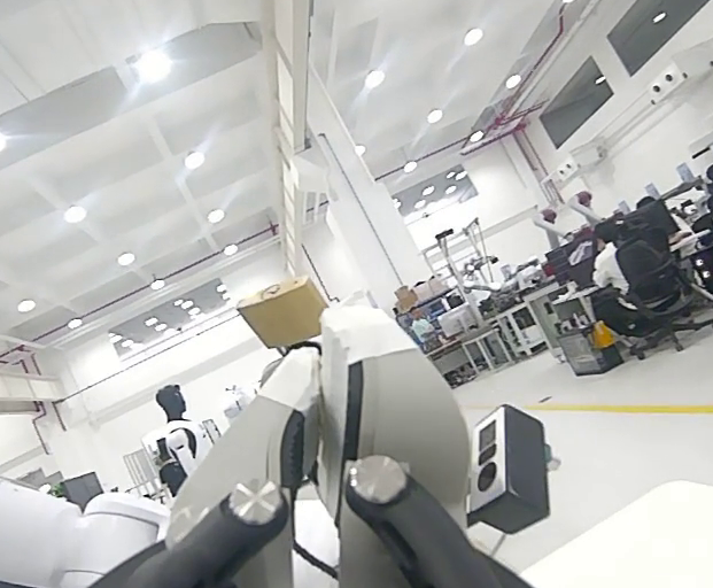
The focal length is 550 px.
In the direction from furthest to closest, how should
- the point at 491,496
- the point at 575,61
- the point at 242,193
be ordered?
the point at 575,61
the point at 242,193
the point at 491,496

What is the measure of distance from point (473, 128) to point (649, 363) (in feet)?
15.420

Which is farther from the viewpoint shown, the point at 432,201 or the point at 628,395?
the point at 432,201

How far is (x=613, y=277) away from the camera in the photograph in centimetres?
518.8

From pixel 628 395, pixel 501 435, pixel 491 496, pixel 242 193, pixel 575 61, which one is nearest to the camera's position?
pixel 491 496

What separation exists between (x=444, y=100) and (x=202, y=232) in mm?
3518

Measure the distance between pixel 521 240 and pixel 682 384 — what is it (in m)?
4.354

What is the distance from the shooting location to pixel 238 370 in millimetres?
7521

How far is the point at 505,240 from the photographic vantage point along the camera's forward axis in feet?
26.031

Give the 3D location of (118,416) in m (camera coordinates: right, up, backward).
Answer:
(-3.193, -1.682, -7.259)

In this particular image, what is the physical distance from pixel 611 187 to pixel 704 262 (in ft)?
9.701

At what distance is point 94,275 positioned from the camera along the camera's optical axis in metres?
6.866

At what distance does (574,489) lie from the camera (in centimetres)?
287.6

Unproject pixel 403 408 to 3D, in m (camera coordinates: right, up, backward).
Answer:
(0.011, -0.024, -0.114)

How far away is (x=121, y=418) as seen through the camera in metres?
7.255

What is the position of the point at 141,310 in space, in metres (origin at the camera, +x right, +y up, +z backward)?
(-2.944, -0.222, -7.630)

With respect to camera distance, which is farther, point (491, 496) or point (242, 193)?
point (242, 193)

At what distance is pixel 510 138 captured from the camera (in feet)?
27.362

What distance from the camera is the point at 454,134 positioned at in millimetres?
8270

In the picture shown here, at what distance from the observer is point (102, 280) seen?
696.5 cm

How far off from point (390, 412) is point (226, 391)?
7.640 metres

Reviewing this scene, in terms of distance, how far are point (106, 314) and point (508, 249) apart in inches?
224.04
